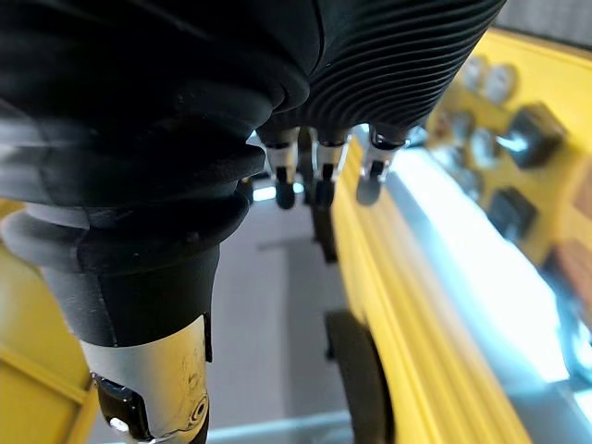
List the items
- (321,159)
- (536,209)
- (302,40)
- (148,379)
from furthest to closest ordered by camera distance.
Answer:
1. (536,209)
2. (321,159)
3. (148,379)
4. (302,40)

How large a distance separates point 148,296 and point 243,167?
3.6 centimetres

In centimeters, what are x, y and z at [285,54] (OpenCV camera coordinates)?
(-0.1, -3.5, 5.4)

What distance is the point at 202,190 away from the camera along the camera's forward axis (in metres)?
0.057

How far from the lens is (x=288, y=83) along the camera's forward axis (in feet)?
0.197

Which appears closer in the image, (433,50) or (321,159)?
(433,50)

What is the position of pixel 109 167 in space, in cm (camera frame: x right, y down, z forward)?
(-3.0, -1.1, 4.7)

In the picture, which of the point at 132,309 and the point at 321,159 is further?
the point at 321,159

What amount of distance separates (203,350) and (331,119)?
8.7cm

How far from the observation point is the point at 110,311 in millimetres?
63

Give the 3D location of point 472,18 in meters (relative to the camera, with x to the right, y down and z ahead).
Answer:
(0.042, -0.050, 0.063)

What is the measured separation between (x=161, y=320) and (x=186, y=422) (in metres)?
0.043

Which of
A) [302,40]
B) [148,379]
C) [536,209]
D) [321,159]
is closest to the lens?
[302,40]

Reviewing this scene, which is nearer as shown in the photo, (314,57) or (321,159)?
(314,57)

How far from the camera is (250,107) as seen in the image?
5.8 cm

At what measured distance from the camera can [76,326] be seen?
0.066 meters

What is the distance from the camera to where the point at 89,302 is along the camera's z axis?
6.1cm

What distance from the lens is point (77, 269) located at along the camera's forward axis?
2.19 inches

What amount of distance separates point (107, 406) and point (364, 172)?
15.3 centimetres

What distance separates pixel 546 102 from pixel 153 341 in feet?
2.600

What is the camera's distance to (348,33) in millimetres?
61

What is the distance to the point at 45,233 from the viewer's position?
55 millimetres

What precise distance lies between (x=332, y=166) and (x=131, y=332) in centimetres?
13.4
